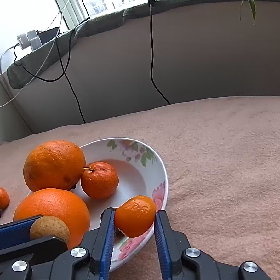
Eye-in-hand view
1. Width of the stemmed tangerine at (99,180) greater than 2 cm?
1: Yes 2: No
1: Yes
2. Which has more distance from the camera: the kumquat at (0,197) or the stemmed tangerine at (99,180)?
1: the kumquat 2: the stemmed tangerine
1: the kumquat
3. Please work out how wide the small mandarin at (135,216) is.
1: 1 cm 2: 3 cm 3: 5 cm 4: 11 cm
2: 3 cm
